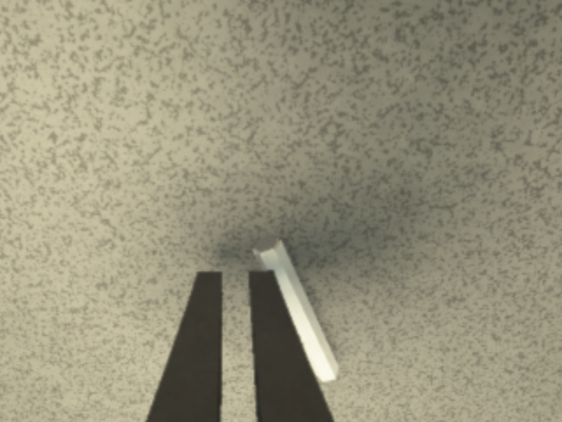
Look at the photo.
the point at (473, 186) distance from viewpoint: 11.5 centimeters
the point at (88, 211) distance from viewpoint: 10.4 centimeters
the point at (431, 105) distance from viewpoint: 10.1 centimeters
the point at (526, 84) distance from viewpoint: 10.2 centimeters
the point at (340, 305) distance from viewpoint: 13.5 centimeters
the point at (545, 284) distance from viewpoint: 13.9 centimeters
